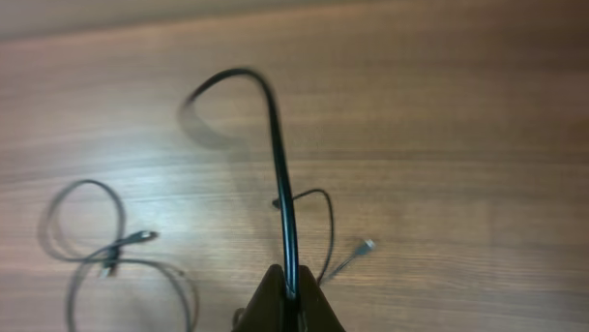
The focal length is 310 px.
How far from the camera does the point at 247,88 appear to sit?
0.449m

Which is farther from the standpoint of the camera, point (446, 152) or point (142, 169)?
point (142, 169)

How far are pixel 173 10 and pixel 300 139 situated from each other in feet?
0.966

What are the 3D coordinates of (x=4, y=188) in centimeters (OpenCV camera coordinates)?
(-44.5, 3.4, 47.1)

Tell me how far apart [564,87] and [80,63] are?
69.5 cm

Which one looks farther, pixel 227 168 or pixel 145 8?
pixel 145 8

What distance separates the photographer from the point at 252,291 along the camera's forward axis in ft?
1.280

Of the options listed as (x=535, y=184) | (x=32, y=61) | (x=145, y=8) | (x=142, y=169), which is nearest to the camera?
(x=535, y=184)

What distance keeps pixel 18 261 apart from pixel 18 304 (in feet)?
0.190

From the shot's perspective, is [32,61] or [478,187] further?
[32,61]

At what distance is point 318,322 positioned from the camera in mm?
60

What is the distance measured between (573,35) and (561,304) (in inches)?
12.96

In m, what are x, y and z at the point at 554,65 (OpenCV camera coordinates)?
(0.329, -0.127, 0.397)

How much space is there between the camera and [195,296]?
0.398m

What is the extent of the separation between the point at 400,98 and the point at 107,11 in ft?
1.530

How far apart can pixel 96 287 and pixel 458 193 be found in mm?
488

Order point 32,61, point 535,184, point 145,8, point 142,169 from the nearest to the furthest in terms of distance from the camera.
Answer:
point 535,184 → point 142,169 → point 145,8 → point 32,61

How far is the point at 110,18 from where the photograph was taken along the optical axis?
0.501m

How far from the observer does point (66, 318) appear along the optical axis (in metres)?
0.415

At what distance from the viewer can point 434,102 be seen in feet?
1.339

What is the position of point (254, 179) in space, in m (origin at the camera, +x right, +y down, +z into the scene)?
(-0.053, 0.018, 0.419)

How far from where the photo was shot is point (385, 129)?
410 mm

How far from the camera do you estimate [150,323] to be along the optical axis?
399mm
